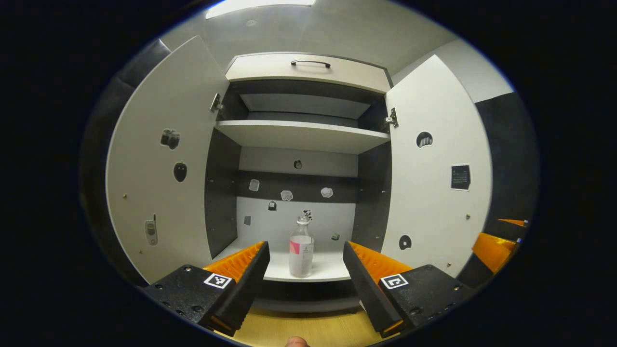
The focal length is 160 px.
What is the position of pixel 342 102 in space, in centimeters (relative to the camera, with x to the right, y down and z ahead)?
(12.2, -29.2, 47.8)

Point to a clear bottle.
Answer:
(301, 248)

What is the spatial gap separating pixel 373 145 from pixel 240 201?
532mm

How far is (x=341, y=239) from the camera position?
573mm

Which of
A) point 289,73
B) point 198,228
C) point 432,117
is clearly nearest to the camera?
point 432,117

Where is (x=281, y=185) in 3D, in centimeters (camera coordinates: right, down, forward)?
(-9.7, 4.1, 56.4)

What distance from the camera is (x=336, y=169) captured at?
1.892 feet

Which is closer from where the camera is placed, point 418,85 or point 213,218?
point 418,85

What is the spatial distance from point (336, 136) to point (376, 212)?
0.269 metres

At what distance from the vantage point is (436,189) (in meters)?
0.187

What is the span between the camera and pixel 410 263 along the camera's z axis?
19.7cm

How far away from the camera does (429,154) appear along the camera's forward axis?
0.209 meters

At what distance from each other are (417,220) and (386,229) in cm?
12.8

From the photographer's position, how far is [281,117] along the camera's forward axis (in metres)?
0.590

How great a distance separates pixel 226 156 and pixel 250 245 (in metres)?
0.390

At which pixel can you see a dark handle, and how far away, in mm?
[328, 65], 337 mm

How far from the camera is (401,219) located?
0.272 m

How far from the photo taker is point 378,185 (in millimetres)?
417

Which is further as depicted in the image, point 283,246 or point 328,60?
point 283,246
